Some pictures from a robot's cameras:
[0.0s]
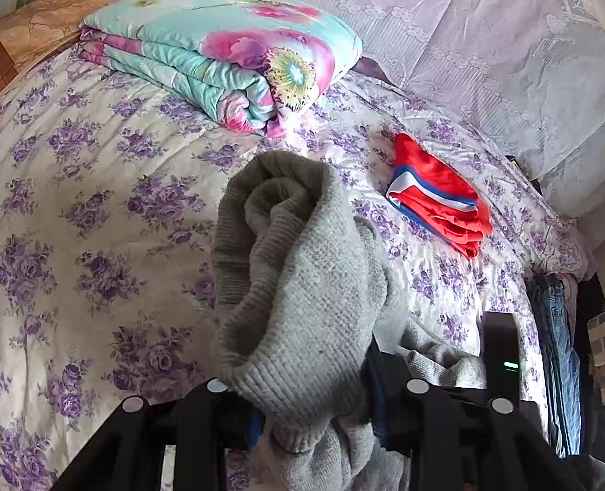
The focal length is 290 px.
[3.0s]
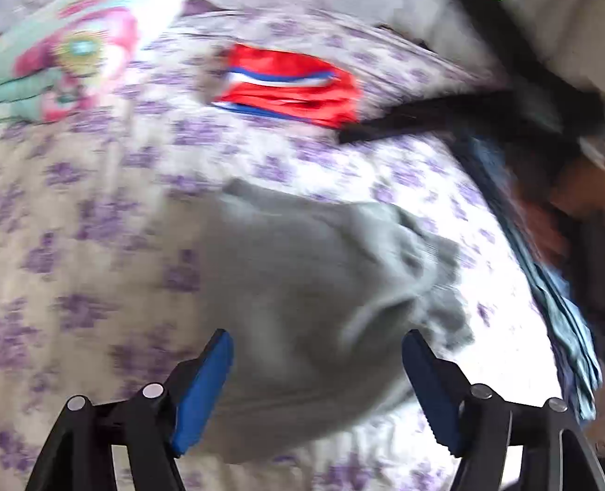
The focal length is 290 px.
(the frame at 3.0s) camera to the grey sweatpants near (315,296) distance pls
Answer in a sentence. The camera sees the grey sweatpants near (315,296) at a depth of 18.8 cm.
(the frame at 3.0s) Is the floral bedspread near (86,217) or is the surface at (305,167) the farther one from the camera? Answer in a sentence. Of the floral bedspread near (86,217) and the surface at (305,167), the camera is farther from the surface at (305,167).
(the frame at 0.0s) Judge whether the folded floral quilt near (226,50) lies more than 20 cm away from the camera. Yes.
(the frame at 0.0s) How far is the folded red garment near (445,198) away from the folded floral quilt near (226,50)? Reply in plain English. Straight-line distance, the folded red garment near (445,198) to the folded floral quilt near (226,50): 42.2 cm.
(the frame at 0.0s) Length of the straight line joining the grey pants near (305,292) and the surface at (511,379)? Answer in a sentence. A string stretched from the grey pants near (305,292) to the surface at (511,379) would measure 14.1 cm.
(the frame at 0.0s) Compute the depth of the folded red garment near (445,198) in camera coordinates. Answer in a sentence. The camera sees the folded red garment near (445,198) at a depth of 46.0 cm.
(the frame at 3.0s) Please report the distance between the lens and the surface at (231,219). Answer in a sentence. The surface at (231,219) appears at a camera distance of 22.6 cm.
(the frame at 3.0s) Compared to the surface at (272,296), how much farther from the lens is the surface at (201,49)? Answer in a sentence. The surface at (201,49) sits deeper in the scene than the surface at (272,296), by 25.2 cm.
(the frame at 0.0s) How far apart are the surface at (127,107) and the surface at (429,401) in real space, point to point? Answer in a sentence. The direct distance between the surface at (127,107) and the surface at (429,401) works out to 41.4 cm.
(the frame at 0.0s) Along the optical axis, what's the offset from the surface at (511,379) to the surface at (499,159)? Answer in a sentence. The depth of the surface at (499,159) exceeds that of the surface at (511,379) by 43.4 cm.
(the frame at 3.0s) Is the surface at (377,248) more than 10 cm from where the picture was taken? Yes.
